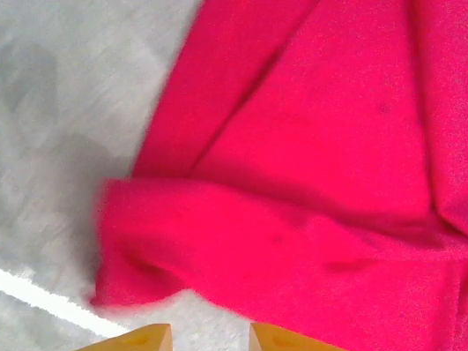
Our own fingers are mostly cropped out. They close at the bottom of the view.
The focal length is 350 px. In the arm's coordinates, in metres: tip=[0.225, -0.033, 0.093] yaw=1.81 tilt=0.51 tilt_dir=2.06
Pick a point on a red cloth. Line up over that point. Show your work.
Red cloth: pixel (303, 190)
Where the gripper would land: (129, 242)
Error right in the picture ≈ 0.103 m
Error up in the picture ≈ 0.012 m
Picture right, in the arm's axes = (cos(yaw), sin(yaw)) = (cos(1.81), sin(1.81)) = (-0.237, 0.972)
Picture up, in the arm's axes = (-sin(yaw), cos(yaw)) = (-0.972, -0.237)
Move = error right · picture right + error up · picture up = 0.103 · (-0.237, 0.972) + 0.012 · (-0.972, -0.237) = (-0.036, 0.097) m
Target = tip + move = (0.225, -0.033) + (-0.036, 0.097) = (0.189, 0.064) m
Length of the move = √((-0.036)² + 0.097²) = 0.103 m
Already lined up (within 0.02 m)? 0.103 ≥ 0.02, so no
